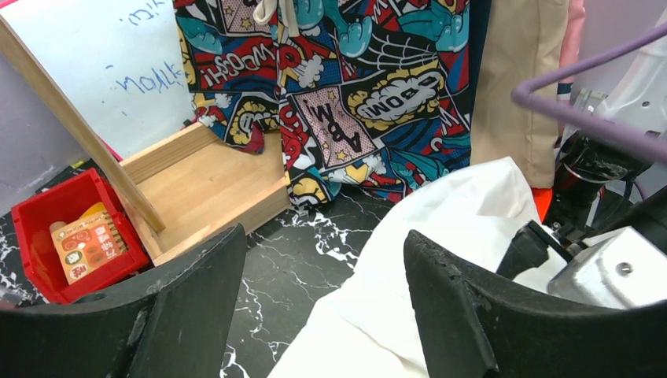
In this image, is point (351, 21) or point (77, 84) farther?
point (77, 84)

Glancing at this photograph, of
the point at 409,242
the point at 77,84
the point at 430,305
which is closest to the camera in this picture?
the point at 430,305

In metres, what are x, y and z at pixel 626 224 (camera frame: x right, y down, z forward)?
(0.190, 0.021, 0.213)

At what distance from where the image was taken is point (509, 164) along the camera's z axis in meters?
0.50

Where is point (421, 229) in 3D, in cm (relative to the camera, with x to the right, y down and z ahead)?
(13.2, 5.2, 47.5)

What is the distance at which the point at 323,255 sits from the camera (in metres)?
0.49

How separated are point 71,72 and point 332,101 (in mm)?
431

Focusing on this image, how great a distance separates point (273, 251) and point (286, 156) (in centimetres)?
14.9

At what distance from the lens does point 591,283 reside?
0.16 metres

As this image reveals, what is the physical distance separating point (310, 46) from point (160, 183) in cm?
34.5

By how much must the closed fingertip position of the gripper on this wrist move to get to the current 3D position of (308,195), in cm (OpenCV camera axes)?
(-2.6, -1.3, 37.3)

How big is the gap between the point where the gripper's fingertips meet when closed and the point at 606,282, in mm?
132

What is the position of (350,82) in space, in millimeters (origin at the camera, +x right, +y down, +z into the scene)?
(34, -163, 505)

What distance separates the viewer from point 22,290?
1.584 ft

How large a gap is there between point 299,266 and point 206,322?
389 millimetres

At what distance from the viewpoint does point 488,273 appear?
93mm

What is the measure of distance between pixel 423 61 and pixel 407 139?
0.15 metres

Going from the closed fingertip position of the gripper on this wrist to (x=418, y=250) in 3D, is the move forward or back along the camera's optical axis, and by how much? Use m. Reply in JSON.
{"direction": "back", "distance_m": 0.027}

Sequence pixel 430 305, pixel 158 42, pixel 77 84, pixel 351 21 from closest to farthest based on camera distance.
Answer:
pixel 430 305, pixel 351 21, pixel 77 84, pixel 158 42

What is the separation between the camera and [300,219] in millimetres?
537

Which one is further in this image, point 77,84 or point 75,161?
point 75,161

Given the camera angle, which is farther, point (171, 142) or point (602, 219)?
point (171, 142)

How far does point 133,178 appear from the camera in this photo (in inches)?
23.02

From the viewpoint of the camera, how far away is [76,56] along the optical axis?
21.82 inches

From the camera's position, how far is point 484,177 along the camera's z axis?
49.3cm

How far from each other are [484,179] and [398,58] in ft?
0.70

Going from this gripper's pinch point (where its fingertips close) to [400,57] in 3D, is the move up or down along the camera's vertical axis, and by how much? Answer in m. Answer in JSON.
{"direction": "up", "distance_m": 0.187}
